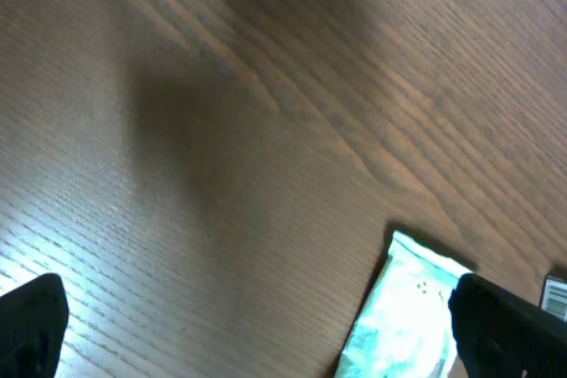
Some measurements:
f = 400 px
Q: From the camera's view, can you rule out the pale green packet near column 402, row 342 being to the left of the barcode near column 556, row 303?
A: no
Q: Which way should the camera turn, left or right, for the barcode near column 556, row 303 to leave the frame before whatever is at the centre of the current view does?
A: left
